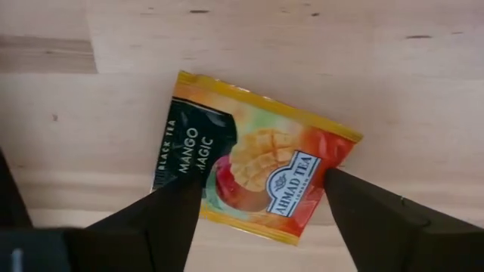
claw alignment to the orange square tea packet	left by 0.004 m, then up by 0.018 m
